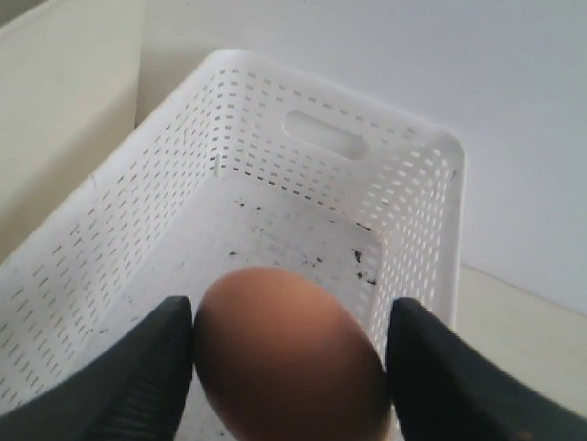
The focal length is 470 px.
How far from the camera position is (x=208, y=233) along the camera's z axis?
278mm

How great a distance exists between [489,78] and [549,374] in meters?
0.174

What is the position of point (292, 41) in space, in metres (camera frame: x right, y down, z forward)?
(-0.001, -0.097, 0.251)

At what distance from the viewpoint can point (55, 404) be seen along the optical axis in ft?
0.235

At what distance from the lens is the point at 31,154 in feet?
0.594

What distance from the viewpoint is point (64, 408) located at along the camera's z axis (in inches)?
2.77

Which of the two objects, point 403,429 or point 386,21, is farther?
point 386,21

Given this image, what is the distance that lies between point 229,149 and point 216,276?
86 mm

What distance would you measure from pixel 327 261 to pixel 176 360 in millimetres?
188

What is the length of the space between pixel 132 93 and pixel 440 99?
16.7 centimetres

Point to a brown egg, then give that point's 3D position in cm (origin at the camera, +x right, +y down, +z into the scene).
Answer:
[288, 357], at (-0.1, 3.0, 10.5)

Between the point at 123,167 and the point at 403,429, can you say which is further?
the point at 123,167

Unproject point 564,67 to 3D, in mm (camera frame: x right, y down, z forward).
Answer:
(127, -72, 220)

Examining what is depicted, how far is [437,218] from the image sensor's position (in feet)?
0.749

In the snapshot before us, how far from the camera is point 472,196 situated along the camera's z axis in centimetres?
28.5

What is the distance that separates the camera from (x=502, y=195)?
278 mm

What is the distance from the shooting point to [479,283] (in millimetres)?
311

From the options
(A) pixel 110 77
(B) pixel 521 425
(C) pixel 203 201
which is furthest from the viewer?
(C) pixel 203 201
